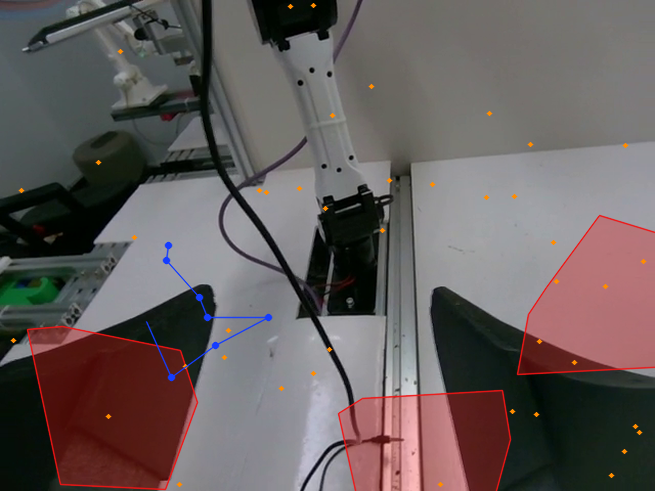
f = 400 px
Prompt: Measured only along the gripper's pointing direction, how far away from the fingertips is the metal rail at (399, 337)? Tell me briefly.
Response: 16.2 cm or so.

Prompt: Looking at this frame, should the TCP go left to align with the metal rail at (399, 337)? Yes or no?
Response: no

